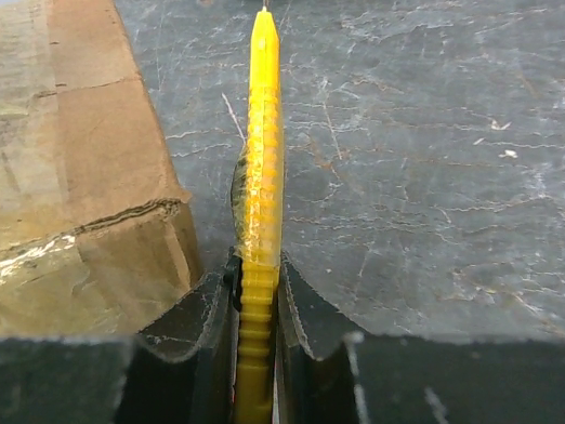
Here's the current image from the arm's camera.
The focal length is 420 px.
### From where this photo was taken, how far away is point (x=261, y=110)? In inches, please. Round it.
roughly 4 in

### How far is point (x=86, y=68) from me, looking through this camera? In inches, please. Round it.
roughly 5 in

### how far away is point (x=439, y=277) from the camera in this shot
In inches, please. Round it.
roughly 12 in

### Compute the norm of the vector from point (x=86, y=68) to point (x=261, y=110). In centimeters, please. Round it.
roughly 7 cm

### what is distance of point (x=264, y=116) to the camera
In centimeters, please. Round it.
roughly 11 cm

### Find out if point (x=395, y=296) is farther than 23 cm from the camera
yes

